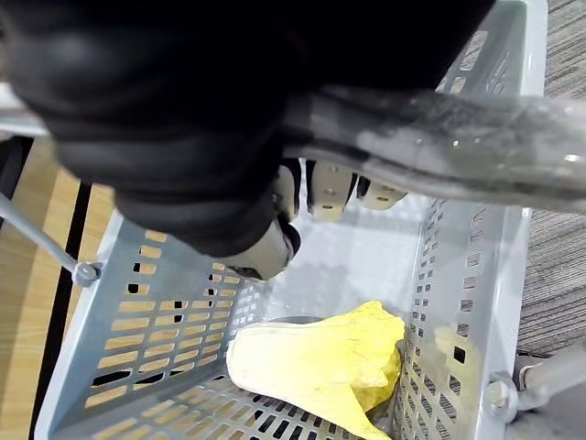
**Question:** Camera distance of the spot at (365, 296)? Report lengths in millimeters.
**Answer:** Around 334 mm.

**Question:** Say how far the handle at (439, 152) is from the spot at (139, 352). Report lengths in millimeters.
**Answer:** Around 274 mm.

**Question:** Depth to the handle at (439, 152), please. Report lengths in millimeters.
**Answer:** That's 50 mm.

**Question:** distance from the spot at (348, 368) to the spot at (365, 296)? Report lengths in millimeters.
**Answer:** 101 mm

**Question:** Please report the distance between the lens and the spot at (406, 275). Report lengths in millimeters.
**Answer:** I'd estimate 324 mm.

